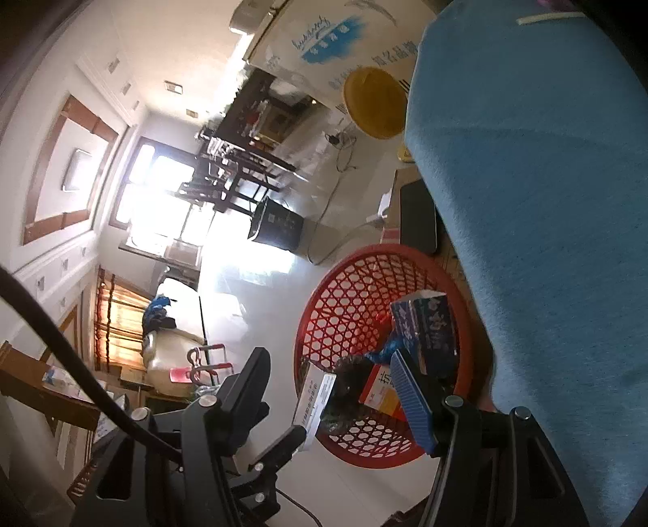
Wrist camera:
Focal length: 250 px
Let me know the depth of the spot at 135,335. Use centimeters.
Somewhere near 379.7 cm.
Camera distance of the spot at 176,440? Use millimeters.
I'd say 60 mm.
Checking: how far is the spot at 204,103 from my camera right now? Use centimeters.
The depth is 295.0 cm.
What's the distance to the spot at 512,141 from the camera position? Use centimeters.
10.8 cm, roughly.
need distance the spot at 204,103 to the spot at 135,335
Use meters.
Somewhere around 4.507 m.
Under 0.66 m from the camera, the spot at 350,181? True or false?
False.
